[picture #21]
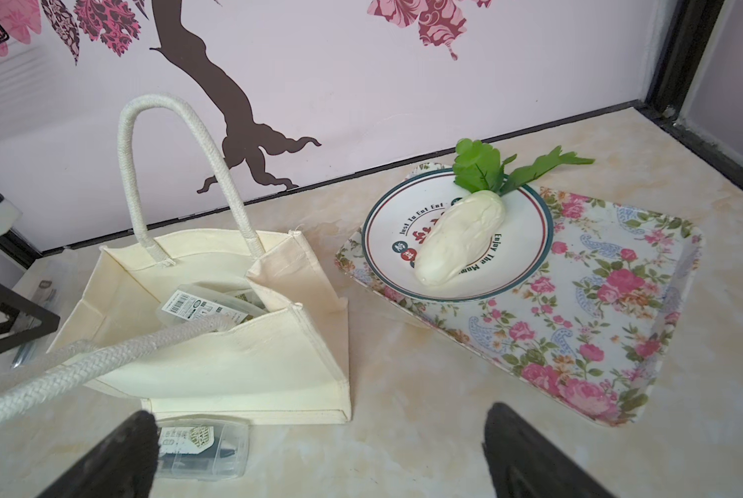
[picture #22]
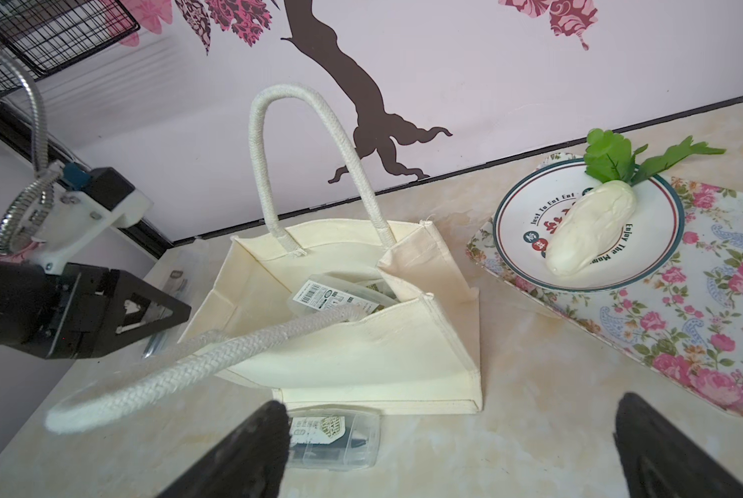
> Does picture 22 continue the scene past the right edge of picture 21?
no
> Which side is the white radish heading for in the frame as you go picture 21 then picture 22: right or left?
right
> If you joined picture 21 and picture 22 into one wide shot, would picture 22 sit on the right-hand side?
no
